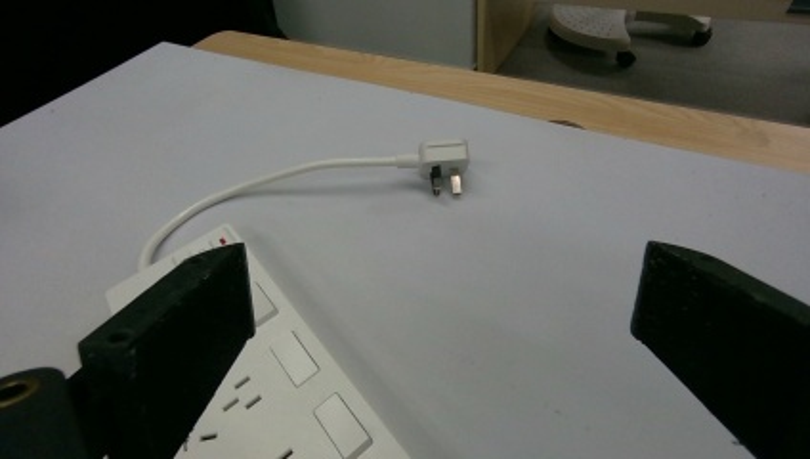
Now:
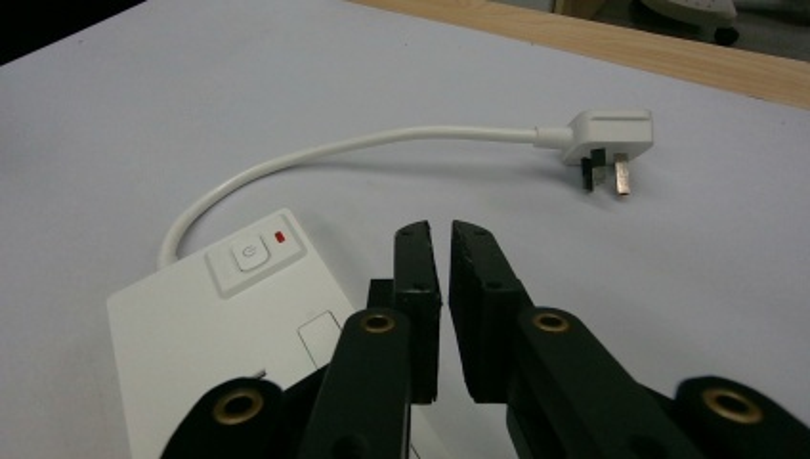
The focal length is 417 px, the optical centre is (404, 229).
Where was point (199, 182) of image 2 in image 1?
[163, 214]
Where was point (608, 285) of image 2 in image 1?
[441, 253]
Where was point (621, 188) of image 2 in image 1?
[455, 191]
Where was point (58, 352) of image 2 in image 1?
[69, 337]
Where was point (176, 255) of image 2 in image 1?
[151, 261]
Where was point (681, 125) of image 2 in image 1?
[504, 145]
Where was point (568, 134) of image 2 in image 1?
[416, 158]
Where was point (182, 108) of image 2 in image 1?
[145, 159]
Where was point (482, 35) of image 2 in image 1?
[376, 87]
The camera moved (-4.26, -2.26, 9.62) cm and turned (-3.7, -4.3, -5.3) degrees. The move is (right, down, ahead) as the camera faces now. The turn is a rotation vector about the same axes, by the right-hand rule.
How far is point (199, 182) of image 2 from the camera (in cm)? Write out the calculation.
Same point in image 1: (163, 214)
Lens distortion: small
Corrected for the turn = (163, 214) rotated by (3.7, 4.3, 5.3) degrees = (205, 168)
Shift in y = 168 − 182 = -14 px
Pixels from centre = 168 − 229 = -61 px
Depth = (focal length × move down − pixels from centre × move ahead) ÷ shift = (417 × (-2.26) − (-61) × 9.62) ÷ (-14) = (-942.42 − (-586.82)) ÷ (-14) = -355.6 ÷ (-14) = 25.4 cm
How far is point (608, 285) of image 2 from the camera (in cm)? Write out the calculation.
Same point in image 1: (441, 253)
Lens distortion: small
Corrected for the turn = (441, 253) rotated by (3.7, 4.3, 5.3) degrees = (472, 231)
Shift in x = 472 − 608 = -136 px
Pixels from centre = 472 − 404 = 68 px
Depth = (focal length × move right − pixels from centre × move ahead) ÷ shift = (417 × (-4.26) − 68 × 9.62) ÷ (-136) = (-1776.42 − 654.16) ÷ (-136) = -2430.58 ÷ (-136) = 17.9 cm
